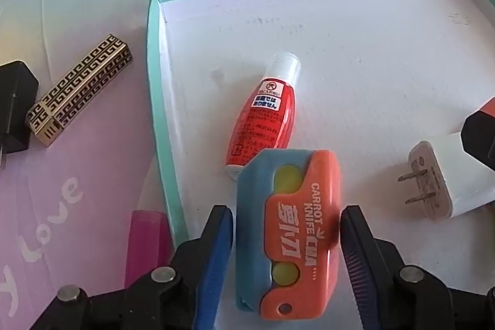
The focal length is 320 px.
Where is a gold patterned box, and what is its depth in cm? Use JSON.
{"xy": [81, 92], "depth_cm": 16.2}
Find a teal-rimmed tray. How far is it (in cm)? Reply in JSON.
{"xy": [160, 86], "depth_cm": 15.2}
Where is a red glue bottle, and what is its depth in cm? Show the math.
Pixel: (265, 118)
Endpoints: (242, 108), (293, 129)
Span in the image = √((293 − 242)² + (129 − 108)²) = 55 px
Actual span ≈ 2.7 cm
Depth = focal length × actual span / span in the image = 320 × 2.7 / 55 = 15.7 cm
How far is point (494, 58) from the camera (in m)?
0.225
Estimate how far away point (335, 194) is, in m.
0.119
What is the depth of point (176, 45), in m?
0.196
